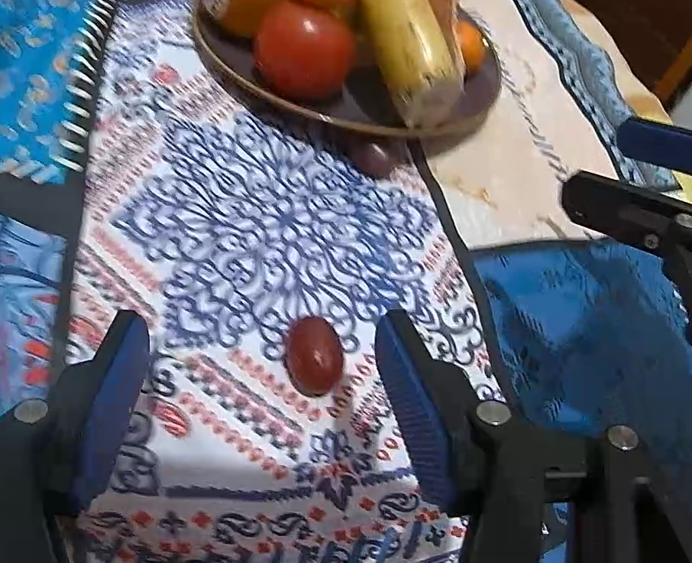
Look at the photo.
- I need to know: is the dark plate at pixel x=370, y=109 nearer the camera than the small dark red fruit at pixel x=314, y=356 is?
- No
- How far apart, point to point, are the dark plate at pixel x=370, y=109 and the point at x=540, y=213? Tell me briefly.
- They're about 4.3 inches apart.
- Depth of the point at x=222, y=366 from the viewer? Tell me briefly.
- Close to 6.4 inches.
- Which of these is closer to the viewer: the point at x=594, y=382 or the point at x=540, y=213? Tell me briefly.
- The point at x=594, y=382 is closest.
- Is the point at x=331, y=5 in excess of 3.4 inches from the lens?
- Yes
- From this vantage point, how far off is the point at x=128, y=35? Tell me briefly.
- It's roughly 8.5 inches from the lens.
- What depth would a depth sensor at the camera report for the point at x=34, y=79? Tell me briefly.
- I'd estimate 7.3 inches.
